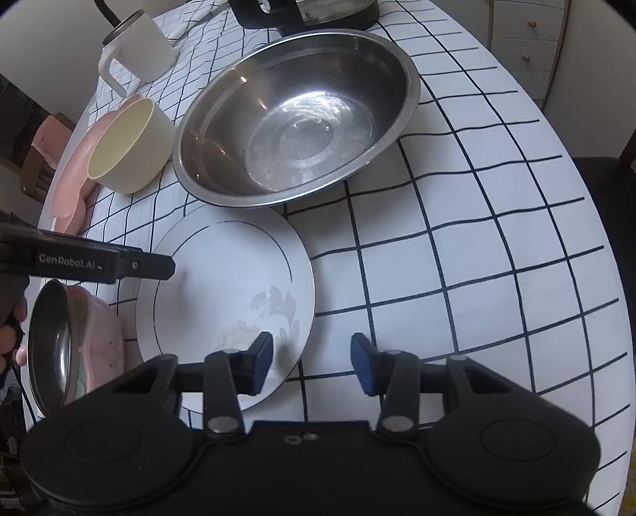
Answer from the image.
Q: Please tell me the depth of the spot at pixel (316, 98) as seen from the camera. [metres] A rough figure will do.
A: roughly 0.24 m
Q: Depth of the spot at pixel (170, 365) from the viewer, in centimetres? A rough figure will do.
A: roughly 8 cm
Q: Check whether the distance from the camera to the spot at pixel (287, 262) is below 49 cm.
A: yes
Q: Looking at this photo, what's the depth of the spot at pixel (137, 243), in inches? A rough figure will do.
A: roughly 11 in
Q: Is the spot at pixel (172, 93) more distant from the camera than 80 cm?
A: no
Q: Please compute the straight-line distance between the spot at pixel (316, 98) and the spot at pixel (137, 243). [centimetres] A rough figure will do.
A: roughly 23 cm
